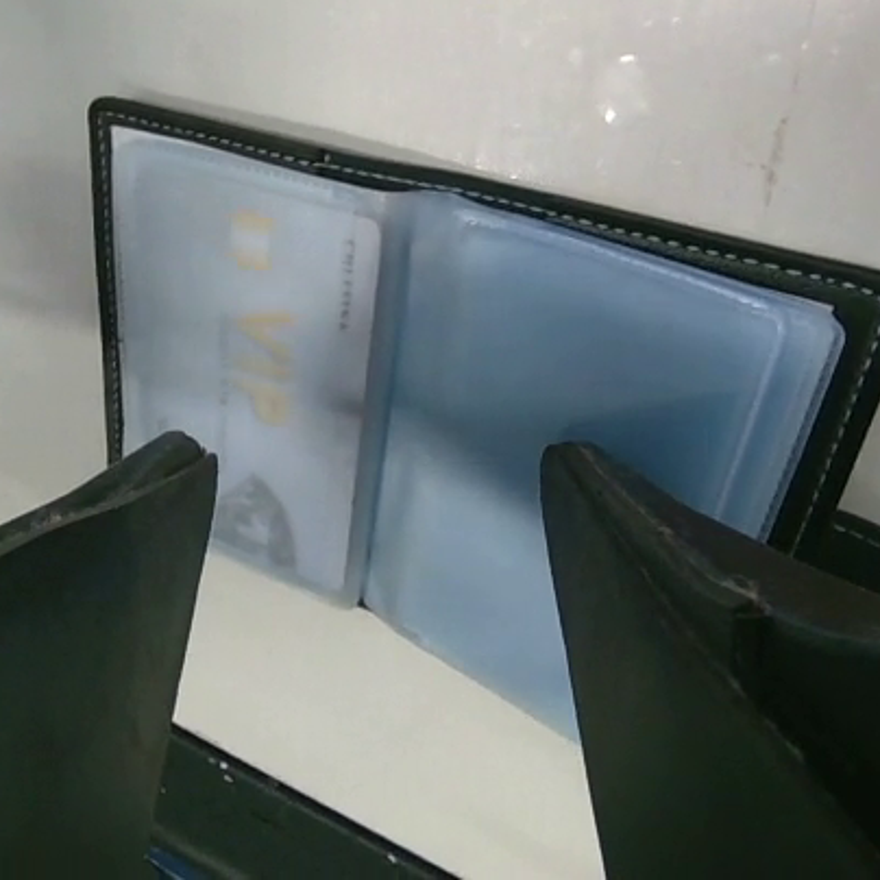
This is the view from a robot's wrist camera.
- Determine whether the card holder seen at (x=377, y=334) is within 40 millimeters of the end-effector fingertips.
(1) Yes
(2) No
- (1) Yes
